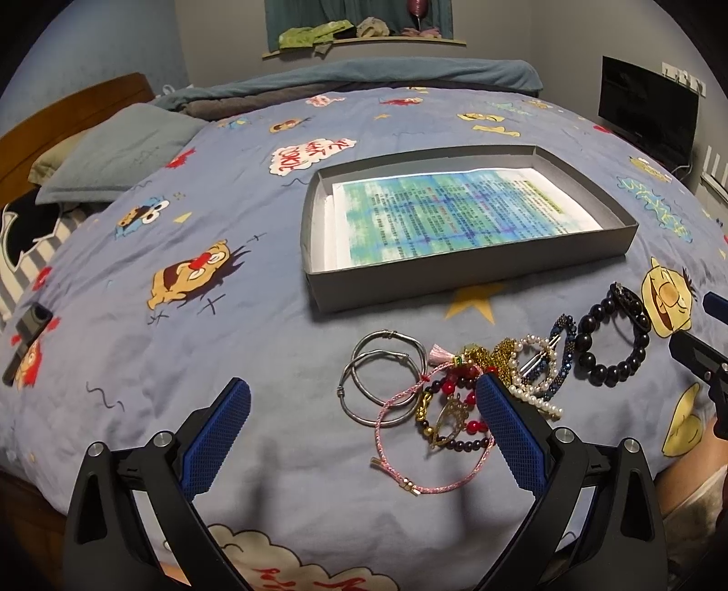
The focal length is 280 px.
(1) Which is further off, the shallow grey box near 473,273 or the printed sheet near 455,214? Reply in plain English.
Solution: Of the shallow grey box near 473,273 and the printed sheet near 455,214, the one with the larger depth is the printed sheet.
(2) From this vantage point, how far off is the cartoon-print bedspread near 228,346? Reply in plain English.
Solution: The cartoon-print bedspread near 228,346 appears at a camera distance of 17.4cm.
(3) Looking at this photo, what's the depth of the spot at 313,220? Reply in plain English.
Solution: The spot at 313,220 has a depth from the camera of 24.6cm.
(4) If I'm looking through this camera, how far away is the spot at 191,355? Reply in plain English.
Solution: The camera sees the spot at 191,355 at a depth of 17.0cm.
